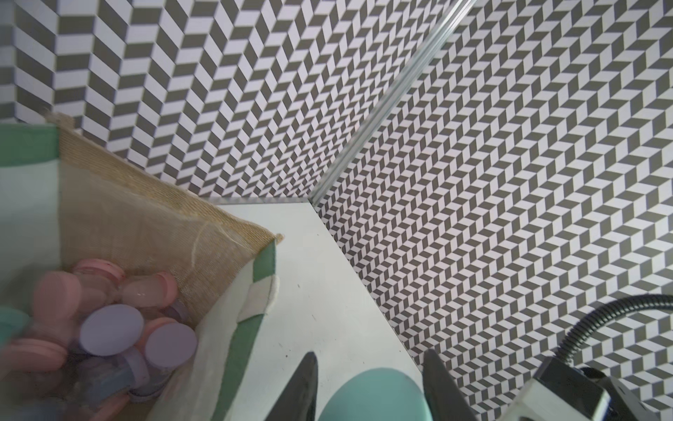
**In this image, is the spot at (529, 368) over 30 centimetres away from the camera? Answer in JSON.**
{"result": true}

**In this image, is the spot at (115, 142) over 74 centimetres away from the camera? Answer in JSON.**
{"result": false}

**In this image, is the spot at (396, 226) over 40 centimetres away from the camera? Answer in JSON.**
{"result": true}

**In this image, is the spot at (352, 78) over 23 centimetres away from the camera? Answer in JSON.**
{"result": true}

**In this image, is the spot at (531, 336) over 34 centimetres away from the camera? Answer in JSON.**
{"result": true}

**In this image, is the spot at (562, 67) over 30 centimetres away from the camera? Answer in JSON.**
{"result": true}

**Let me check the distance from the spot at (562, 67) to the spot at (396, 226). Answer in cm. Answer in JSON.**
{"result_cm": 48.6}

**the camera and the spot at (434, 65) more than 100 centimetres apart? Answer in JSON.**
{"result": false}

